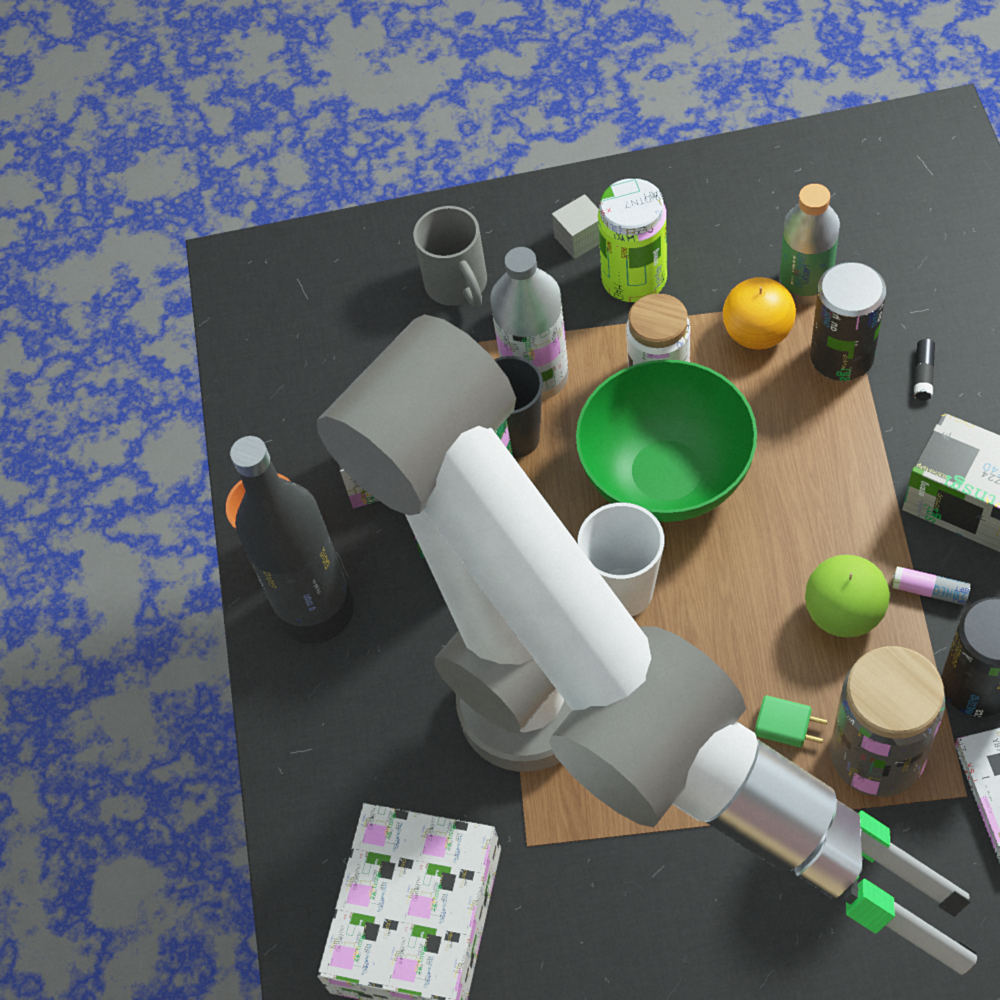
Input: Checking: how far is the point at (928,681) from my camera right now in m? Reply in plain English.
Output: I'd say 1.40 m.
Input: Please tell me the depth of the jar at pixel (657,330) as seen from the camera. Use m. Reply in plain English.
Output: Roughly 1.66 m.
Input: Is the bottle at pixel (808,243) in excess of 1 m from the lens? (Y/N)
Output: Y.
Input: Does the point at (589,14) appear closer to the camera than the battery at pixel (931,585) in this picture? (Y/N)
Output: N.
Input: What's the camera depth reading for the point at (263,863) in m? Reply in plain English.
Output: Depth: 1.53 m.
